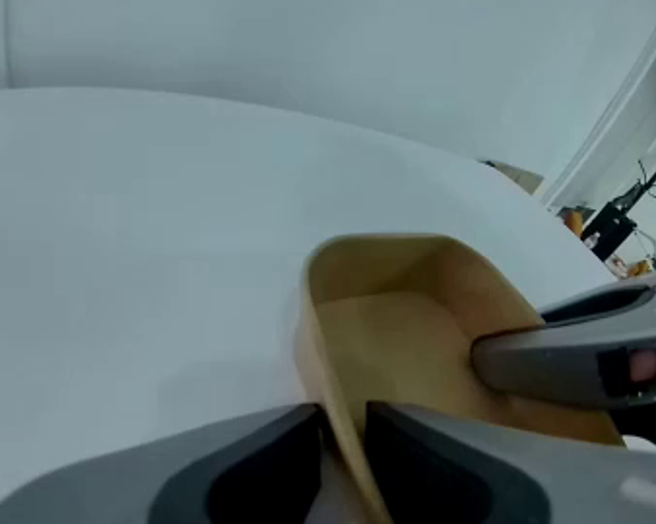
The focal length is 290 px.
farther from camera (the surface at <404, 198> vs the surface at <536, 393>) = The surface at <404, 198>
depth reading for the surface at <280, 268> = 0.167 meters
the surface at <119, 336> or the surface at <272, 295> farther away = The surface at <272, 295>
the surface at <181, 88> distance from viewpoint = 0.338 meters
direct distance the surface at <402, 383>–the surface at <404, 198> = 0.203 meters
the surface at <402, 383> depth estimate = 0.129 meters
